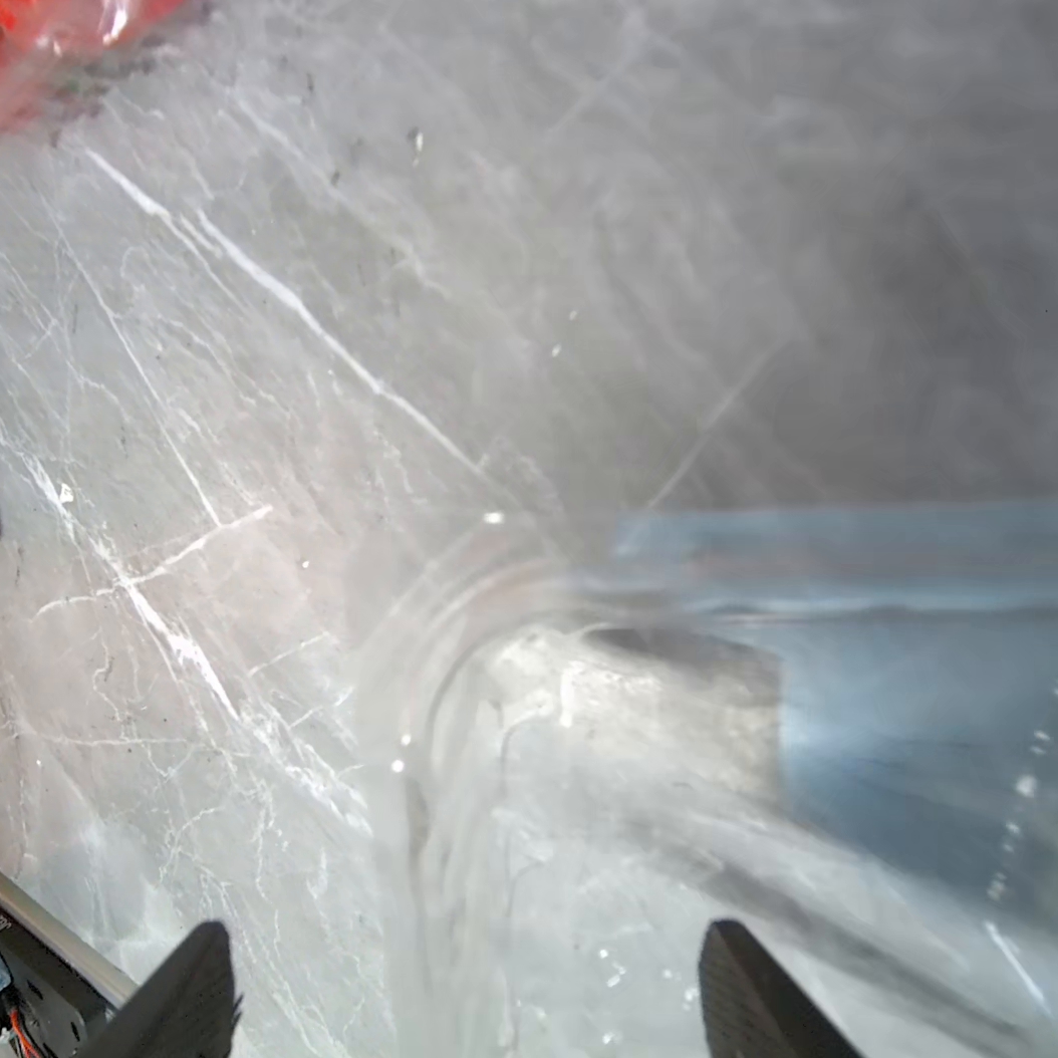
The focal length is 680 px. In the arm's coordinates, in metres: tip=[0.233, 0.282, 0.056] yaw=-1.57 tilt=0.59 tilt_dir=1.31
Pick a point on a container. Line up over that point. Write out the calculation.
Container: pixel (1040, 757)
Going straight down, the gripper lands at: (596, 793)
Gap right in the picture ≈ 0.062 m
Gap up in the picture ≈ 0.029 m
Picture right, in the arm's axes = (cos(yaw), sin(yaw)) = (cos(-1.57), sin(-1.57)) = (0.001, -1.000)
Picture up, in the arm's axes = (-sin(yaw), cos(yaw)) = (1.000, 0.001)
Move = gap right × picture right + gap up × picture up = 0.062 × (0.001, -1.000) + 0.029 × (1.000, 0.001) = (0.029, -0.062) m
Goal = tip + move = (0.233, 0.282) + (0.029, -0.062) = (0.262, 0.220) m
Length of the move = √(0.029² + (-0.062)²) = 0.068 m
Lined up to begin with (within 0.02 m)? 0.068 ≥ 0.02, so no
